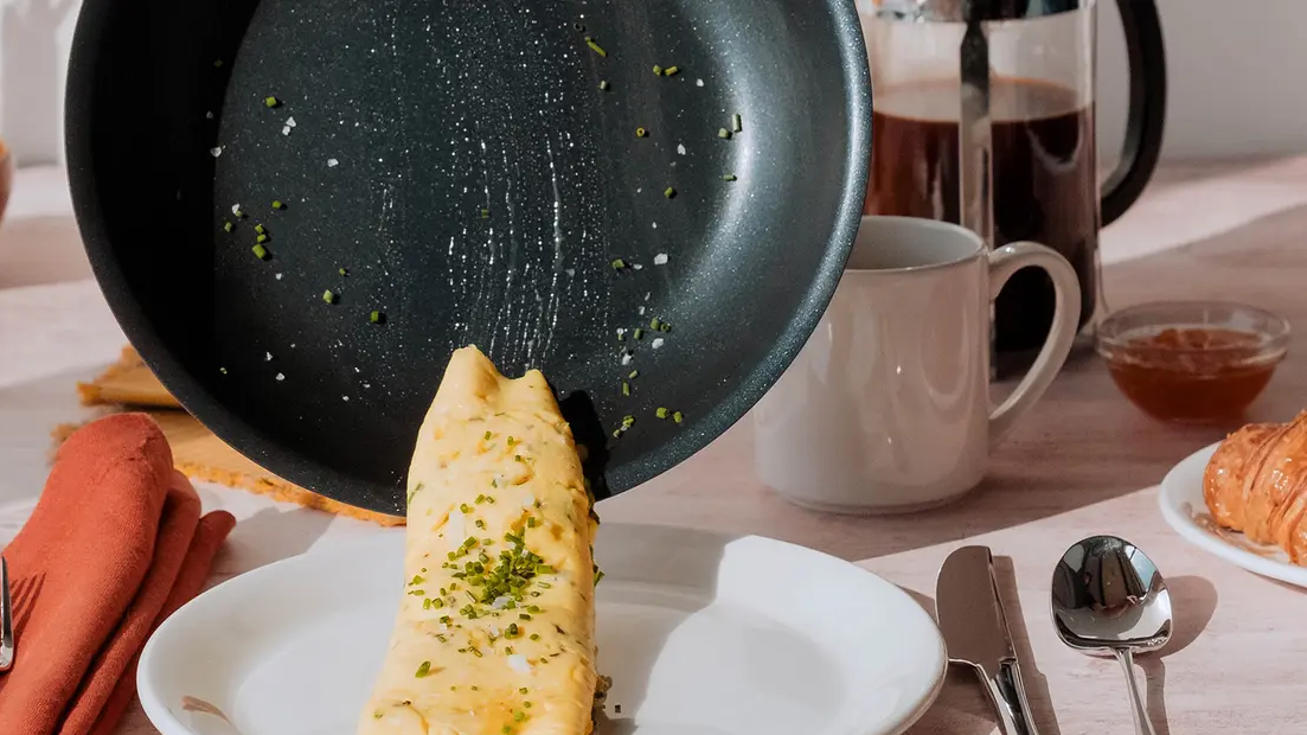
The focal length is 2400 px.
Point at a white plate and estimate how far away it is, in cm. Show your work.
Position in the image: (666, 653)
Edge pixels: (138, 690), (939, 665)
Span in the image = sqrt((939 - 138)**2 + (690 - 665)**2) = 801 px
Actual span ~ 27.0 cm
Distance from the camera = focal length * actual span / span in the image = 2400 * 27.0 / 801 = 80.9 cm
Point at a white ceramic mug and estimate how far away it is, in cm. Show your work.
Position in the image: (904, 374)
Edge pixels: (798, 502), (1016, 243)
Span in the image = sqrt((1016 - 798)**2 + (502 - 243)**2) = 339 px
Actual span ~ 13.3 cm
Distance from the camera = focal length * actual span / span in the image = 2400 * 13.3 / 339 = 94.2 cm
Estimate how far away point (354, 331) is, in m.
0.921
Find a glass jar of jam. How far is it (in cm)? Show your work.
Position in the image: (1192, 357)
Edge pixels: (1102, 357), (1285, 356)
Span in the image = sqrt((1285 - 1102)**2 + (357 - 356)**2) = 183 px
Actual span ~ 7.8 cm
Distance from the camera = focal length * actual span / span in the image = 2400 * 7.8 / 183 = 102.3 cm
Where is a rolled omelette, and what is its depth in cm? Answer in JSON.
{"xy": [492, 589], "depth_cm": 79.8}
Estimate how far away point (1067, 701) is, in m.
0.806
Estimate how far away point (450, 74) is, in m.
0.921
